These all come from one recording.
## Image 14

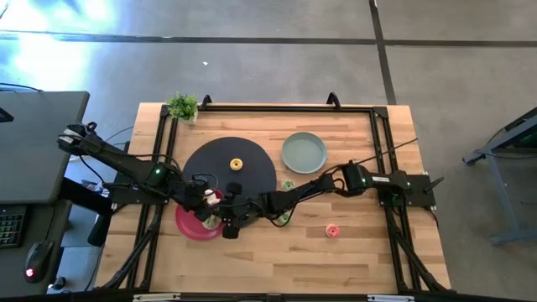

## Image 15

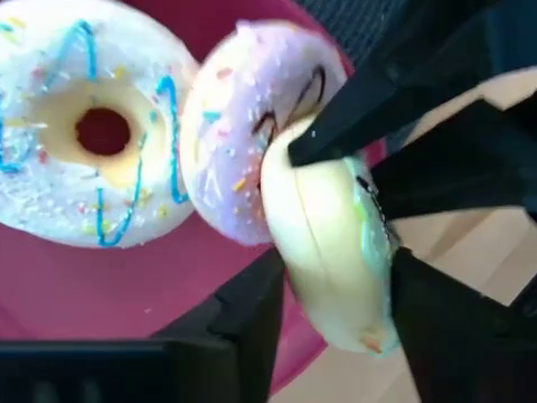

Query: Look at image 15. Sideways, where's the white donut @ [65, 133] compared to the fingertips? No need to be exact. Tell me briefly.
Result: Should be 3 in left.
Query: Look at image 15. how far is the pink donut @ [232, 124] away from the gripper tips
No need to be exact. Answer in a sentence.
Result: Distance is 2 in.
